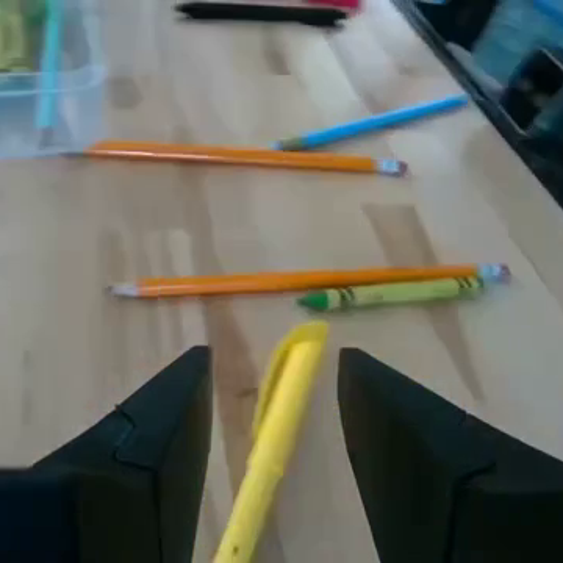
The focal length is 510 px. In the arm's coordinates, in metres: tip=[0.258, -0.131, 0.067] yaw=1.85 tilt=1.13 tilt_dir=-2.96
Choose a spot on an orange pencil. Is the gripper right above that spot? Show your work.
Orange pencil: pixel (196, 286)
Spot straight below the gripper: (224, 499)
Error right in the image: about -0.015 m
Error up in the image: about 0.080 m
Image right, in the arm's axes = (cos(yaw), sin(yaw)) = (cos(1.85), sin(1.85)) = (-0.276, 0.961)
Image up, in the arm's axes = (-sin(yaw), cos(yaw)) = (-0.961, -0.276)
Move = error right * image right + error up * image up = -0.015 * (-0.276, 0.961) + 0.080 * (-0.961, -0.276) = (-0.073, -0.036) m
Target = tip + move = (0.258, -0.131) + (-0.073, -0.036) = (0.185, -0.167) m
Length of the move = sqrt((-0.073)^2 + (-0.036)^2) = 0.081 m
Lined up (within 0.02 m)? 0.081 >= 0.02, so no
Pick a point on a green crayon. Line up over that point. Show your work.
Green crayon: pixel (418, 291)
Spot straight below the gripper: (224, 499)
Error right in the image: about 0.084 m
Error up in the image: about 0.093 m
Image right, in the arm's axes = (cos(yaw), sin(yaw)) = (cos(1.85), sin(1.85)) = (-0.276, 0.961)
Image up, in the arm's axes = (-sin(yaw), cos(yaw)) = (-0.961, -0.276)
Move = error right * image right + error up * image up = 0.084 * (-0.276, 0.961) + 0.093 * (-0.961, -0.276) = (-0.113, 0.055) m
Target = tip + move = (0.258, -0.131) + (-0.113, 0.055) = (0.145, -0.076) m
Length of the move = sqrt((-0.113)^2 + 0.055^2) = 0.126 m
Lined up before moving (within 0.02 m)? 0.126 >= 0.02, so no
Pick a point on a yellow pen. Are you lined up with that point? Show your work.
Yellow pen: pixel (283, 399)
Spot straight below the gripper: (224, 499)
Error right in the image: about 0.019 m
Error up in the image: about 0.032 m
Image right, in the arm's axes = (cos(yaw), sin(yaw)) = (cos(1.85), sin(1.85)) = (-0.276, 0.961)
Image up, in the arm's axes = (-sin(yaw), cos(yaw)) = (-0.961, -0.276)
Move = error right * image right + error up * image up = 0.019 * (-0.276, 0.961) + 0.032 * (-0.961, -0.276) = (-0.036, 0.009) m
Target = tip + move = (0.258, -0.131) + (-0.036, 0.009) = (0.222, -0.122) m
Length of the move = sqrt((-0.036)^2 + 0.009^2) = 0.037 m
Lined up (within 0.02 m)? 0.037 >= 0.02, so no
